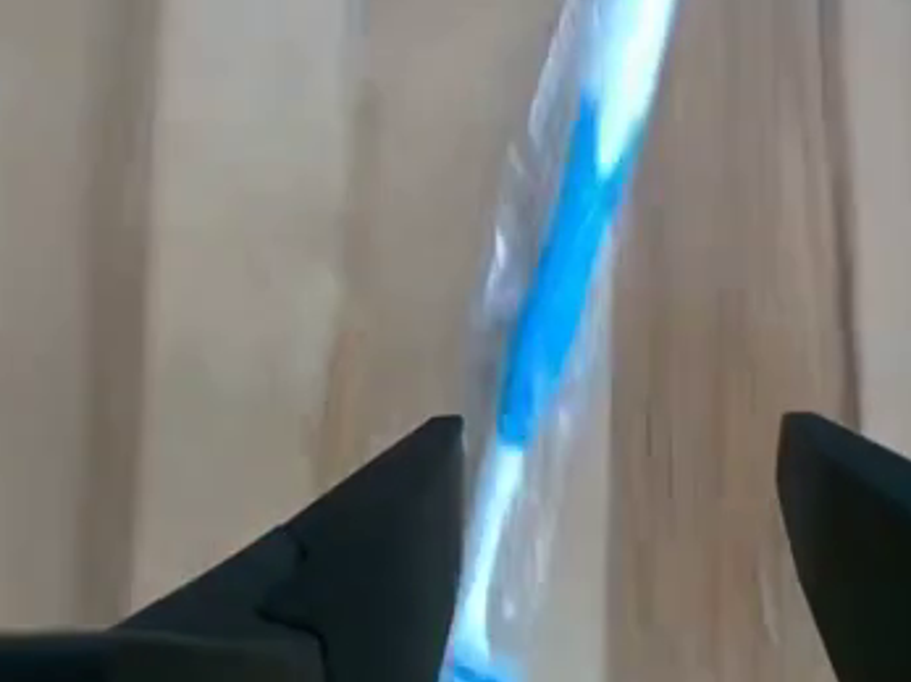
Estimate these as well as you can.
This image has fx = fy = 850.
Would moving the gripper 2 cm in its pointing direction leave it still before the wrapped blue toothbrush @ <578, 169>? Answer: Yes.
